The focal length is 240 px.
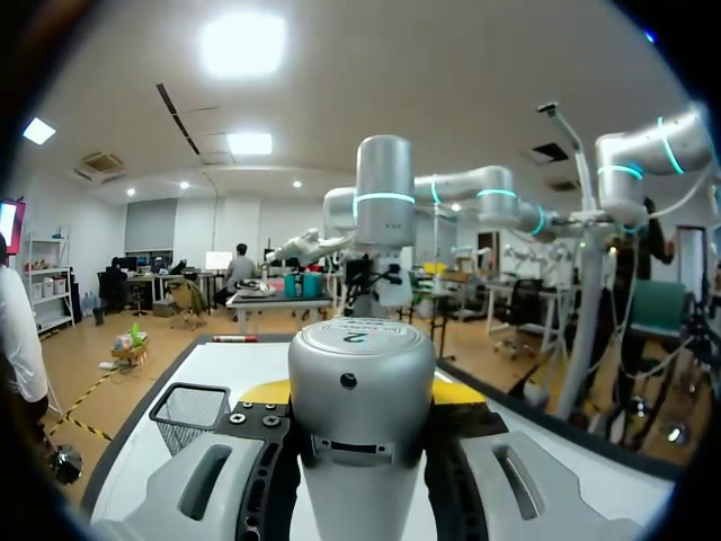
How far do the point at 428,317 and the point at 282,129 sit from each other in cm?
369.8

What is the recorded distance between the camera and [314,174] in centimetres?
383.3

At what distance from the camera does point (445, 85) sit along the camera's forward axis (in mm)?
1534

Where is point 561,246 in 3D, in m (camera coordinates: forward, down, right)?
(2.407, -0.442, 2.633)

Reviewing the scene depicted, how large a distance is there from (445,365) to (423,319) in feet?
11.671

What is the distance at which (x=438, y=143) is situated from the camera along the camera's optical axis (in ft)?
8.854

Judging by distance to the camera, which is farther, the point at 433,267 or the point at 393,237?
the point at 433,267

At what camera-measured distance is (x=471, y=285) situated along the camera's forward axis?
4.333m

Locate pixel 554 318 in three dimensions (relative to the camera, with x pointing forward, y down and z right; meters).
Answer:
(2.291, 0.497, 2.372)

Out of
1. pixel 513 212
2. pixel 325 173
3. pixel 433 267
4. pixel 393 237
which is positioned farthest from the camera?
pixel 433 267

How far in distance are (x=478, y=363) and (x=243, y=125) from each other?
379.4 centimetres

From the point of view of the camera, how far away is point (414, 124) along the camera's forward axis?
2329 mm

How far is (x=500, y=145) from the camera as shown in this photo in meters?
2.426

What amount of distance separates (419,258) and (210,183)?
180.47 inches

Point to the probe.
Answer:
(361, 365)

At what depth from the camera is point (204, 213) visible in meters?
4.135

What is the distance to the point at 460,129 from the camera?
225.6cm

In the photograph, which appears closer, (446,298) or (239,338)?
(239,338)
